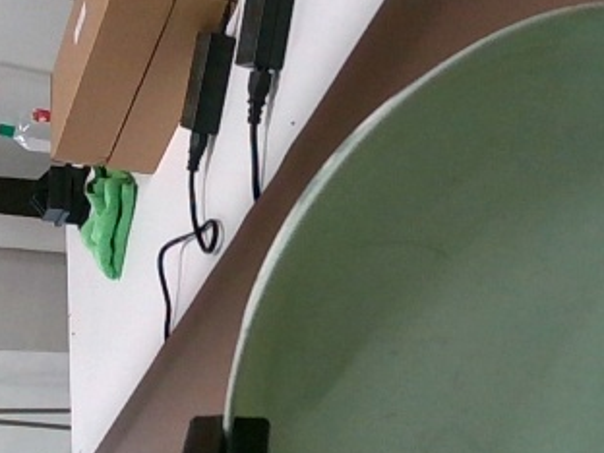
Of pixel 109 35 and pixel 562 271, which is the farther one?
pixel 109 35

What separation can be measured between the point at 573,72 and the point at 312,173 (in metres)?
0.430

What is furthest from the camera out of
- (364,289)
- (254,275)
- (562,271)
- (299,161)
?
(254,275)

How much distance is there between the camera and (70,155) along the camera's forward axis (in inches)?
35.47

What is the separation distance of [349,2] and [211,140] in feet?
0.891

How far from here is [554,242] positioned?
0.605 feet

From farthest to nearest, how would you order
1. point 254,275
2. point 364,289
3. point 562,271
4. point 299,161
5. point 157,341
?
point 157,341 → point 254,275 → point 299,161 → point 562,271 → point 364,289

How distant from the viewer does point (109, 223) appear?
40.46 inches

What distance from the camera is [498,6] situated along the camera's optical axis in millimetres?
416

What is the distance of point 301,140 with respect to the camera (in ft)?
2.014

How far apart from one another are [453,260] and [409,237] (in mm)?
16

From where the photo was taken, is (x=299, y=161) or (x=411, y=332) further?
(x=299, y=161)

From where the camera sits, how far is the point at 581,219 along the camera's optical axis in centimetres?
18.5

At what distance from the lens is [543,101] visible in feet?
0.532

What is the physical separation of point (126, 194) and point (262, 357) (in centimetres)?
91.0

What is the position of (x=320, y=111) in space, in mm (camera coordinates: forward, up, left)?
(592, 92, -14)

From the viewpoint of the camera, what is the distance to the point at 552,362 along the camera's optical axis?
19.8 centimetres

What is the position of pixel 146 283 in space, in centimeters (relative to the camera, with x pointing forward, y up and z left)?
(94.0, -7.1, 19.6)

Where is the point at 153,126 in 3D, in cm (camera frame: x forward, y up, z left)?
(89.2, 12.1, 17.9)

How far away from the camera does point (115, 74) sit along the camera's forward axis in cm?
81.9

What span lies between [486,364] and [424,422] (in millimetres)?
21
